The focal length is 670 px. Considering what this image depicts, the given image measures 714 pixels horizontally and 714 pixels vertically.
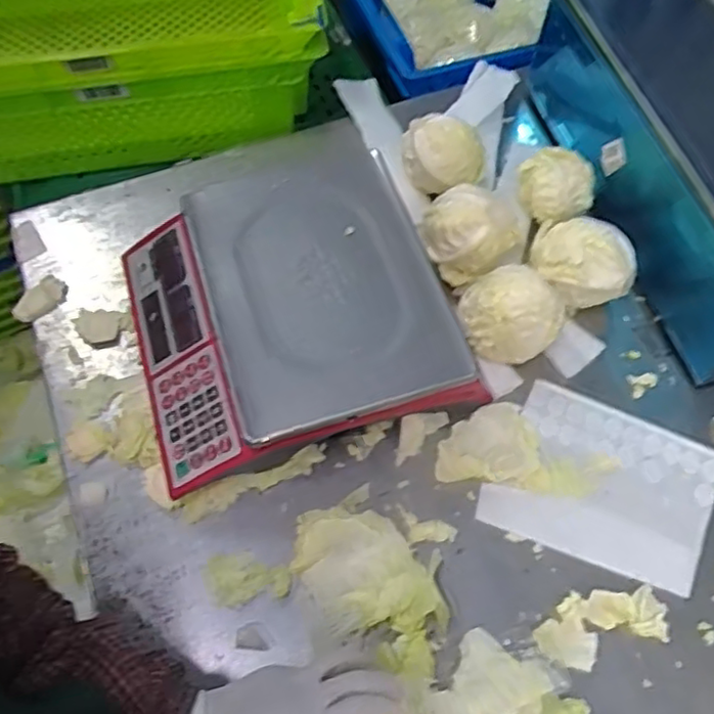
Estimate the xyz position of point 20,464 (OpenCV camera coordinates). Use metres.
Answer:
(-0.569, 0.183, 1.137)

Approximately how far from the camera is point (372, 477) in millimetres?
657

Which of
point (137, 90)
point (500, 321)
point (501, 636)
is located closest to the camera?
point (501, 636)

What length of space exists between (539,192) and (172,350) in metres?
0.44

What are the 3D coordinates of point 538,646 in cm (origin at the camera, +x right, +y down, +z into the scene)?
(15.7, 25.0, 57.9)

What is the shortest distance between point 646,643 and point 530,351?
0.28 m

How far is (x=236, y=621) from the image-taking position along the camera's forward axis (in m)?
0.59

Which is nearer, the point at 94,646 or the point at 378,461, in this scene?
the point at 94,646

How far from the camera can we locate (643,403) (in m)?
0.70

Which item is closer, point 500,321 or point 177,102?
point 500,321

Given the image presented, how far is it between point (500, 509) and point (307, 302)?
269 mm

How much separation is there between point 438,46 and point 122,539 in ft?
2.85

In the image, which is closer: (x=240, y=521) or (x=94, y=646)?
(x=94, y=646)

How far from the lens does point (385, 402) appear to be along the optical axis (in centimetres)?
58.7

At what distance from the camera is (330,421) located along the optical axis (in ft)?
1.90

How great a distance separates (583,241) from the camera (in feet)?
2.28

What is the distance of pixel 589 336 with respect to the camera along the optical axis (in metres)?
0.73

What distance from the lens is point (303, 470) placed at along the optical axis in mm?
660

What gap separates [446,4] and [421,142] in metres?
0.46

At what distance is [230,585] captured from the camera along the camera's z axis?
604 millimetres

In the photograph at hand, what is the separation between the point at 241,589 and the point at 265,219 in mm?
354

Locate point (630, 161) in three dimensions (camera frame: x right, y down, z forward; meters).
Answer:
(0.306, -0.219, 0.750)

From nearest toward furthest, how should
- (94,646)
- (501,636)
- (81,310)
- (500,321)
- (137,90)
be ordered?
(94,646)
(501,636)
(500,321)
(81,310)
(137,90)
